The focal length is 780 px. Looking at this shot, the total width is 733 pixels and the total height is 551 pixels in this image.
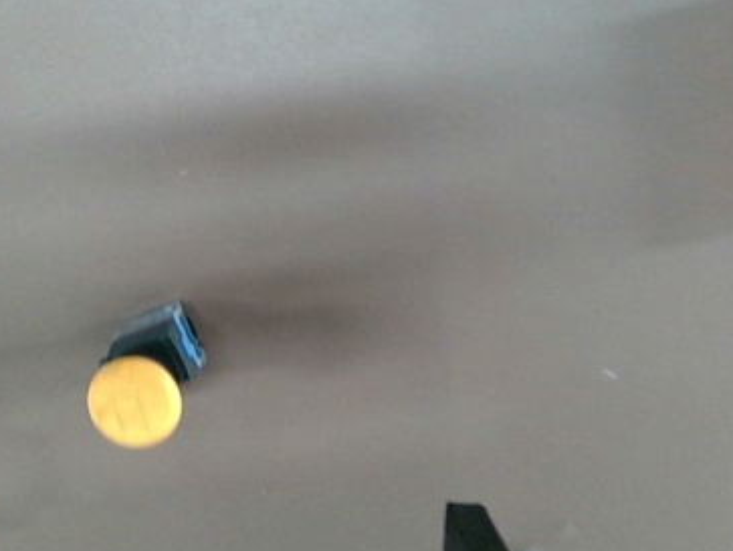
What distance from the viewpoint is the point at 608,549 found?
17.46 inches

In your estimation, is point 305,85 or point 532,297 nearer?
point 305,85

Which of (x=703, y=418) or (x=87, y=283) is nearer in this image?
(x=87, y=283)

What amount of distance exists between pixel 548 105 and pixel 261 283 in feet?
0.525

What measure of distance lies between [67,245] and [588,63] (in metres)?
0.262

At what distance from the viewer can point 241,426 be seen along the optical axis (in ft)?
1.326

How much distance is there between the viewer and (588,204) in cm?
38.8

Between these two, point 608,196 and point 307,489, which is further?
point 307,489

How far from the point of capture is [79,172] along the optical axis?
360 mm

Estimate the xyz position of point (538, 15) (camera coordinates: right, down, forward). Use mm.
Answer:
(77, -119, 361)

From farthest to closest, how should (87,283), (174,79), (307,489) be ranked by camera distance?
(307,489), (87,283), (174,79)

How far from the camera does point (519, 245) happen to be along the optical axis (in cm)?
39.1

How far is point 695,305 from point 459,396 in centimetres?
12.4

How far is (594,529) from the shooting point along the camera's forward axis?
0.439 m

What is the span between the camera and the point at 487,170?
0.379 meters

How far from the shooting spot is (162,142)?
360mm

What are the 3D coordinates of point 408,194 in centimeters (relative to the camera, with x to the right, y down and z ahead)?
(2.0, -3.9, 37.9)

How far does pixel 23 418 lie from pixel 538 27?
0.319 m

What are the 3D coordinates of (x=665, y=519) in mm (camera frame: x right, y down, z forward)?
(157, 129, 441)

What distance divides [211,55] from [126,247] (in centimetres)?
10.1

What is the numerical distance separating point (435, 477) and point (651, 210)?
6.80 inches

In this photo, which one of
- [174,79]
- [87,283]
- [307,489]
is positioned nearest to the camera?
[174,79]

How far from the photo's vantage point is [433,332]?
39.9cm
